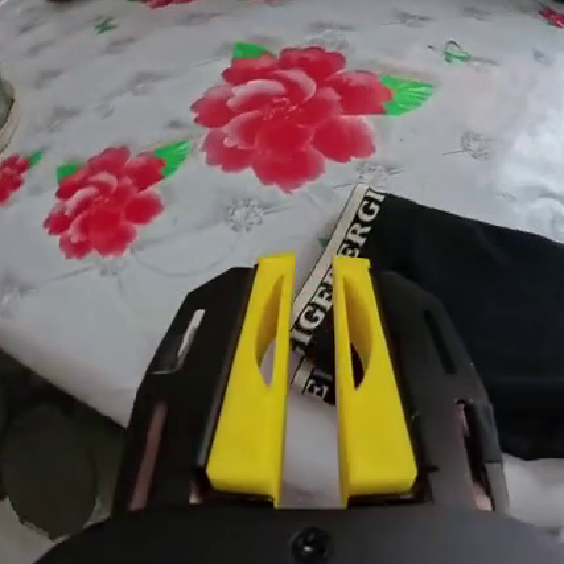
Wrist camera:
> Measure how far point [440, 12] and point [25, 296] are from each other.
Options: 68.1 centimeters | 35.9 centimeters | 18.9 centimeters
68.1 centimeters
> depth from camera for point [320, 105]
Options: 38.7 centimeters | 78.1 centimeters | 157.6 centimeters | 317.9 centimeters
38.7 centimeters
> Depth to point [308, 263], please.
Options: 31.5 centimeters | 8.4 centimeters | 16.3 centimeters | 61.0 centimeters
31.5 centimeters
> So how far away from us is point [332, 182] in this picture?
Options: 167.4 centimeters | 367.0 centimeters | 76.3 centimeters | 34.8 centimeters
34.8 centimeters
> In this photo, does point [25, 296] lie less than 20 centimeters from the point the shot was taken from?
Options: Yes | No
No
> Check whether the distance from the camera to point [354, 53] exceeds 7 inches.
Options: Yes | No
Yes
